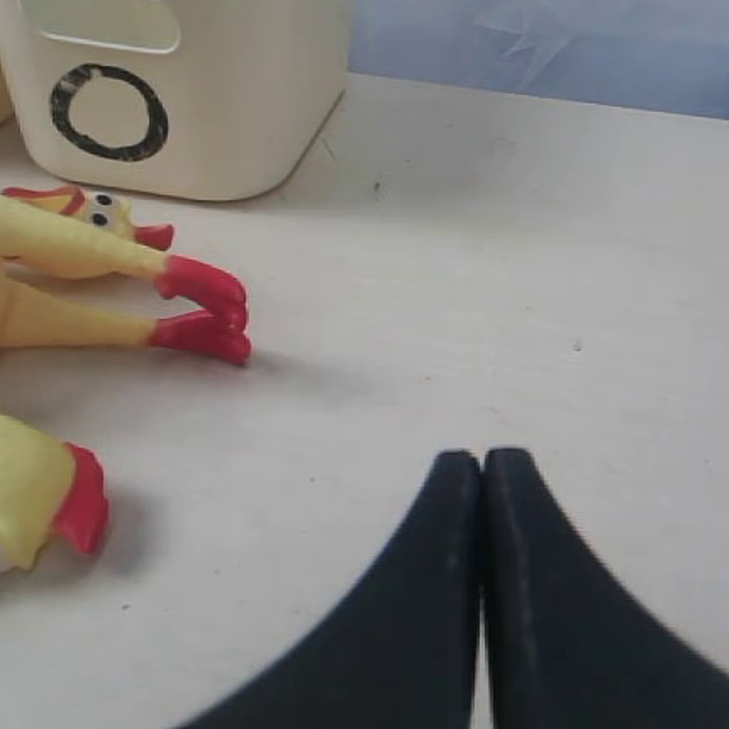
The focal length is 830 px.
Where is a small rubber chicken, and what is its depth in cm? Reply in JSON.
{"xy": [19, 487], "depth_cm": 27.7}
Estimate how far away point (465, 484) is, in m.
0.103
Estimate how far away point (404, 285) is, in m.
0.446
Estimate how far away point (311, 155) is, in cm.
55.5
